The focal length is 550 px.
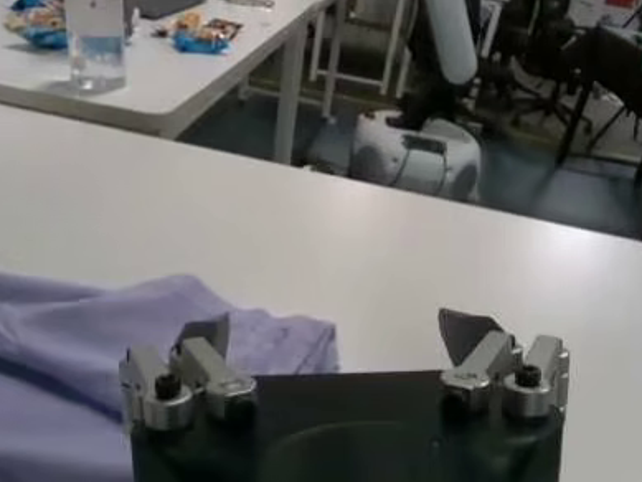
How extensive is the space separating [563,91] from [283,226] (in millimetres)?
3873

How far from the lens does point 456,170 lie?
2.197 m

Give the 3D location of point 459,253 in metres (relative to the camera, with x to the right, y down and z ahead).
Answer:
(0.131, 0.012, 0.509)

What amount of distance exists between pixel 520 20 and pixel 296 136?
1784 mm

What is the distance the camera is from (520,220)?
1.919 feet

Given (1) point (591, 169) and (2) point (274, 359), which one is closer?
(2) point (274, 359)

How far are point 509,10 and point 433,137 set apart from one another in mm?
1752

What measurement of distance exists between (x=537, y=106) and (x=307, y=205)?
357.8 centimetres

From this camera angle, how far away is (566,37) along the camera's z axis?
3298 mm

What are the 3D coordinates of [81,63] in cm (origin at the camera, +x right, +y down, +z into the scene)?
(-30.5, -22.7, 71.3)

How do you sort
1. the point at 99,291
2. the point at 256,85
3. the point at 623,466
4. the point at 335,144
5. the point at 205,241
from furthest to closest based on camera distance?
the point at 256,85 → the point at 335,144 → the point at 205,241 → the point at 99,291 → the point at 623,466

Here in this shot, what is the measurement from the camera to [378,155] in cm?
219.8

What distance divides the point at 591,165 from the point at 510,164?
21.85 inches

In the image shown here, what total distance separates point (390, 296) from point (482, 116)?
3306 millimetres

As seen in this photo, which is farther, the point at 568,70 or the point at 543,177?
the point at 568,70

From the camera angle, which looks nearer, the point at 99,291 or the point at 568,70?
the point at 99,291

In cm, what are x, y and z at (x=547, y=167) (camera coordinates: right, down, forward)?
(125.9, -40.8, 297.6)

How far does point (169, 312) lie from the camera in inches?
14.66

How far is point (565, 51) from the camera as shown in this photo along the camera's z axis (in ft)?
9.922

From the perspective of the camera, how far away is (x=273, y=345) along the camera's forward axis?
364mm

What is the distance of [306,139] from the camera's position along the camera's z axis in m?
2.790

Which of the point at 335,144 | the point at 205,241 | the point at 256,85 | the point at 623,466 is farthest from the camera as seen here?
the point at 256,85

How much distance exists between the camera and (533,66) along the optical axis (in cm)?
347.3
